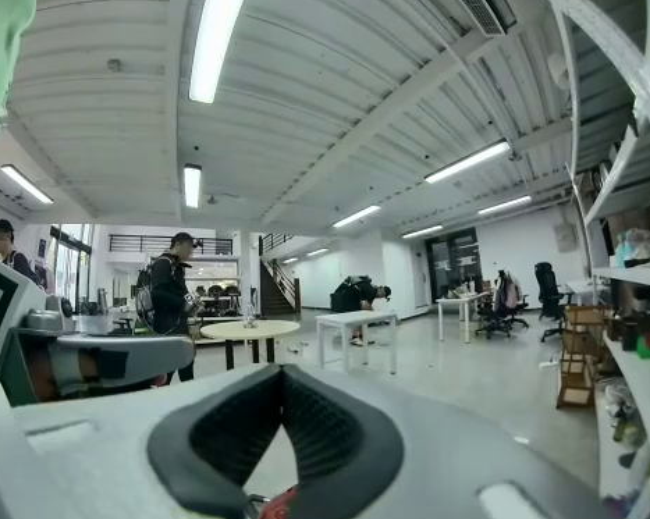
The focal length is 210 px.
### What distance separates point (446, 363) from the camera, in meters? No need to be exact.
2.54 m

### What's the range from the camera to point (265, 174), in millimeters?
3000 mm

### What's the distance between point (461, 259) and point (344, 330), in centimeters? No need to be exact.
510 cm

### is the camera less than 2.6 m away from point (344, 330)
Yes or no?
yes

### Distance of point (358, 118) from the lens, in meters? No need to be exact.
2.12 m

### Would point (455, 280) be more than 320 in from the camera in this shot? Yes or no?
no

